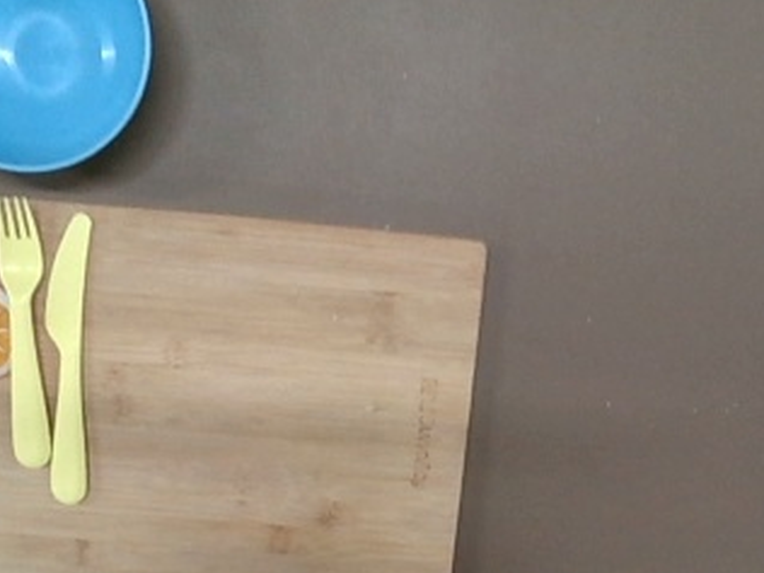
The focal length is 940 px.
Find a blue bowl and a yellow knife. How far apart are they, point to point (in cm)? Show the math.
Blue bowl: pixel (15, 13), depth ≈ 51.4 cm
Yellow knife: pixel (64, 298), depth ≈ 54.6 cm
Difference in the image plane ≈ 15.4 cm
Depth difference = 54.6 - 51.4 = 3.2 cm
Straight-line distance = sqrt(difference in the image plane^2 + depth difference^2) = sqrt(15.4^2 + 3.2^2) = 15.7 cm
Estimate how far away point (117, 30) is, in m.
0.51
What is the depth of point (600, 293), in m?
0.57
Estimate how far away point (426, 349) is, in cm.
56.3
